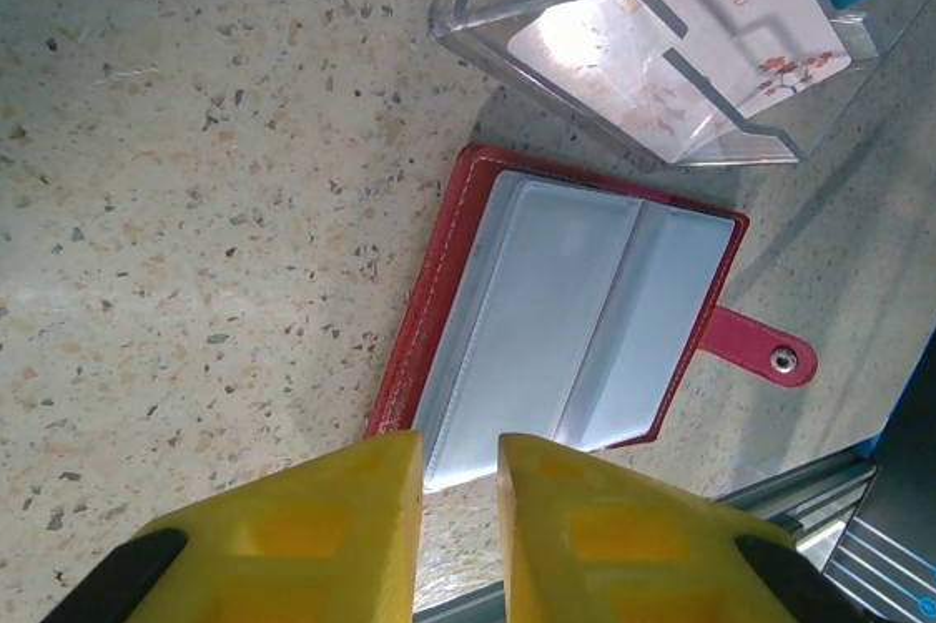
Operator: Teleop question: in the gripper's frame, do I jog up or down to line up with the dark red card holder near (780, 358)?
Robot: down
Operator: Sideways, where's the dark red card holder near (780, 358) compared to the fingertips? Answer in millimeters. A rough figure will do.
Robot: 133 mm right
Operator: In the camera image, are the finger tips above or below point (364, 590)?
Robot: above
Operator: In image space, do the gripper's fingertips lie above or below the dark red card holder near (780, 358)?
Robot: below
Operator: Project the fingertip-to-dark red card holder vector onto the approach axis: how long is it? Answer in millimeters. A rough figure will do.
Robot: 148 mm
